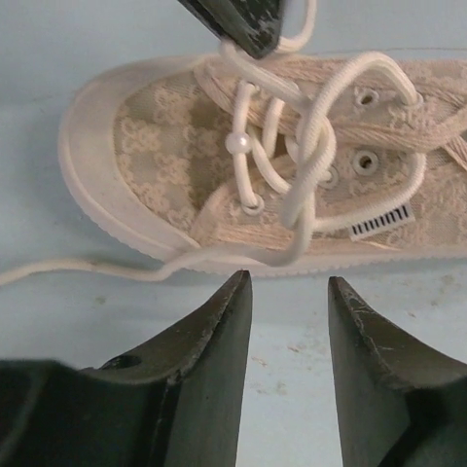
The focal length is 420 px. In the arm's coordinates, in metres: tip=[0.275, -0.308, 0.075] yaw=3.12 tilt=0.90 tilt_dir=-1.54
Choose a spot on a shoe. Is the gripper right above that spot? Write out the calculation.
Shoe: pixel (311, 172)
Where the gripper would land: (295, 271)
Offset right in the image ≈ 0.009 m
Offset up in the image ≈ 0.033 m
Image right, in the arm's axes = (cos(yaw), sin(yaw)) = (cos(3.12), sin(3.12)) = (-1.000, 0.022)
Image up, in the arm's axes = (-sin(yaw), cos(yaw)) = (-0.022, -1.000)
Move = offset right * image right + offset up * image up = 0.009 * (-1.000, 0.022) + 0.033 * (-0.022, -1.000) = (-0.010, -0.033) m
Target = tip + move = (0.275, -0.308) + (-0.010, -0.033) = (0.265, -0.341) m
Length of the move = sqrt((-0.010)^2 + (-0.033)^2) = 0.034 m
Lined up (within 0.02 m)? 0.034 >= 0.02, so no
